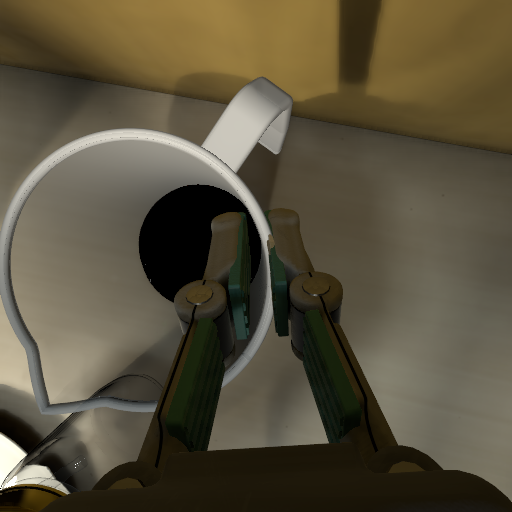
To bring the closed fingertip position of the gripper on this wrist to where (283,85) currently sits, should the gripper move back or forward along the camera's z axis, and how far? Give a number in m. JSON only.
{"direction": "forward", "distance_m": 0.069}

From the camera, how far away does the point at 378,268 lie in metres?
0.27

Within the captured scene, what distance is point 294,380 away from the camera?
28.5 cm

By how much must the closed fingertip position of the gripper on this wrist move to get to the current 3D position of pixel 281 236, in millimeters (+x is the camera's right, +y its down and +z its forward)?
(8, -7, -13)

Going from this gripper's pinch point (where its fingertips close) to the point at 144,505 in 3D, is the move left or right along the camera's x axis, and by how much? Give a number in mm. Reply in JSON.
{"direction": "left", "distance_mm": 16}

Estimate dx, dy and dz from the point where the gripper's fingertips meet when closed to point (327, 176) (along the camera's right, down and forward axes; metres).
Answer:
(0.052, -0.059, 0.128)

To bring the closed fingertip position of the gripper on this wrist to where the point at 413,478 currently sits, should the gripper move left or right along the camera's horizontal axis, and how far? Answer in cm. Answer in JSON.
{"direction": "right", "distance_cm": 2.2}

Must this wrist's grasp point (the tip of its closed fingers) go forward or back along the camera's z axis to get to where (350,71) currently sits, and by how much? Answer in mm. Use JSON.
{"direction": "forward", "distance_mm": 33}

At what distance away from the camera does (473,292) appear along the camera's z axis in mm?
265

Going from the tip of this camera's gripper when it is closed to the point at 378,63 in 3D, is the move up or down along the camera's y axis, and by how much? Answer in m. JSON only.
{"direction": "up", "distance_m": 0.083}

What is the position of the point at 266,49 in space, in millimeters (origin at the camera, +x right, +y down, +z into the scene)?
(5, -93, 163)

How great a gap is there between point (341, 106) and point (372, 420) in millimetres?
195

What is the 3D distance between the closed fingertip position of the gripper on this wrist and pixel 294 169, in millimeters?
147

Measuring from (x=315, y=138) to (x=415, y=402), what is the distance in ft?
0.70

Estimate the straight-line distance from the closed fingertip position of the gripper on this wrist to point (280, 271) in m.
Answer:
0.03

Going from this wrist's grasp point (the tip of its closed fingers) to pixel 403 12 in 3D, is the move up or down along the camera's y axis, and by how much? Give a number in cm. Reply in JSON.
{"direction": "up", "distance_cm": 7.9}

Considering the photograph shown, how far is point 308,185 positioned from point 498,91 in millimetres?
128

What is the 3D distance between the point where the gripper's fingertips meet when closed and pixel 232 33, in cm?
9.7

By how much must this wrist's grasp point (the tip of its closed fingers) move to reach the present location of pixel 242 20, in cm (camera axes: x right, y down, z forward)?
(-0.6, -9.3, 0.5)

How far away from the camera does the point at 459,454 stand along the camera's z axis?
0.28 m
